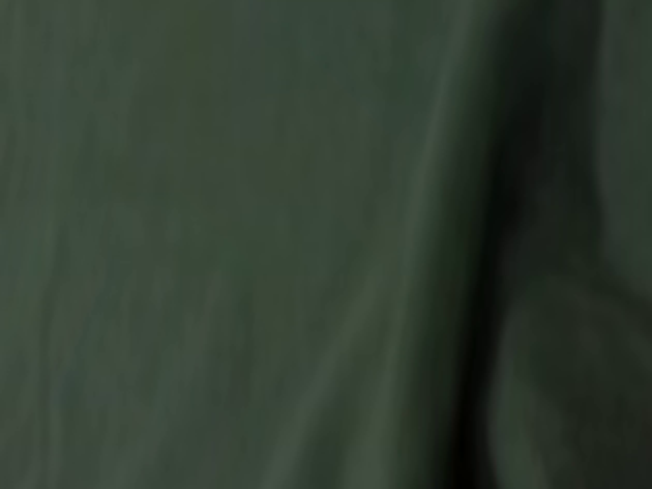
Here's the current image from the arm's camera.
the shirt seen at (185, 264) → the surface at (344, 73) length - 6.8 centimetres
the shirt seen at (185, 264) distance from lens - 33.0 centimetres
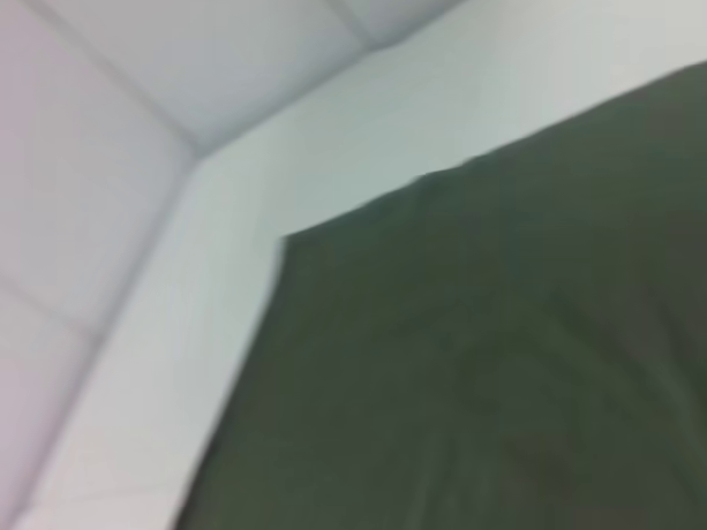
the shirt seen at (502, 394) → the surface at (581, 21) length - 37.3 centimetres
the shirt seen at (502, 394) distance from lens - 41.7 centimetres
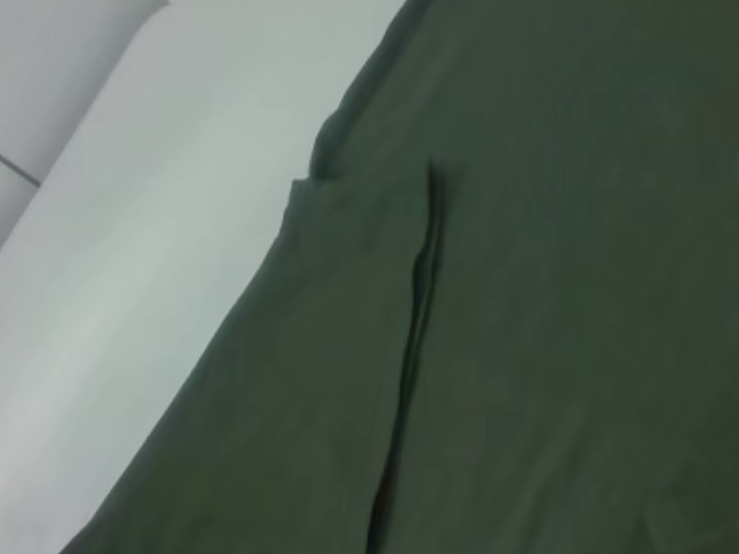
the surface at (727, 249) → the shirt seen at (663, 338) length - 3.5 centimetres
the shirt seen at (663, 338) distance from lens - 39.7 centimetres
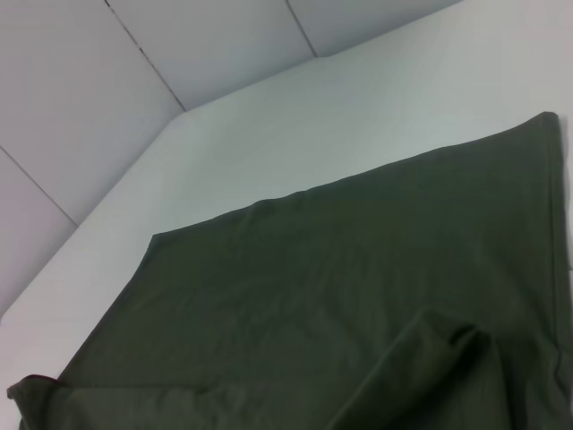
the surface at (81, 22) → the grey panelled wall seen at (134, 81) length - 14.5 centimetres
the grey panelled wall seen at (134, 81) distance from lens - 112.2 centimetres
